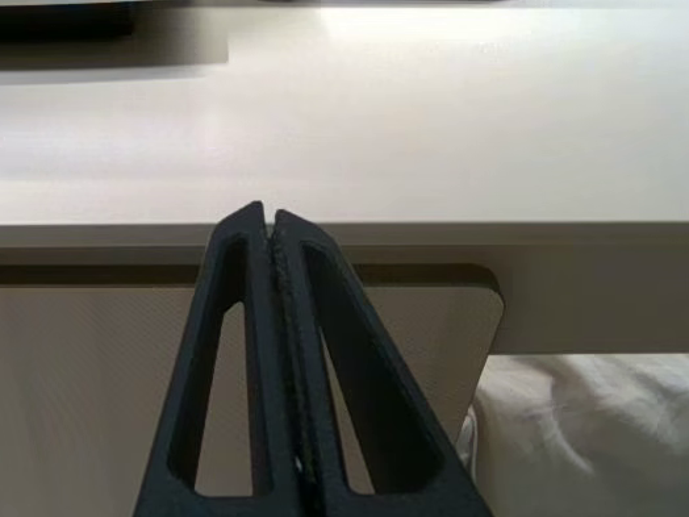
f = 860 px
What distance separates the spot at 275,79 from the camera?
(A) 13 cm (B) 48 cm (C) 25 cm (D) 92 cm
B
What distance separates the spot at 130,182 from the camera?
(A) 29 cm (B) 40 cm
B
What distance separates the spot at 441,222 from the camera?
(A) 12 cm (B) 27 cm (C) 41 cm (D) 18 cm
C
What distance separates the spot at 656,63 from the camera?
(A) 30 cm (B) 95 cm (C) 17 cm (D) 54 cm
D
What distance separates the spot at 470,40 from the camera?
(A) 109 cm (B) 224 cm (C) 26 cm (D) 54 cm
D
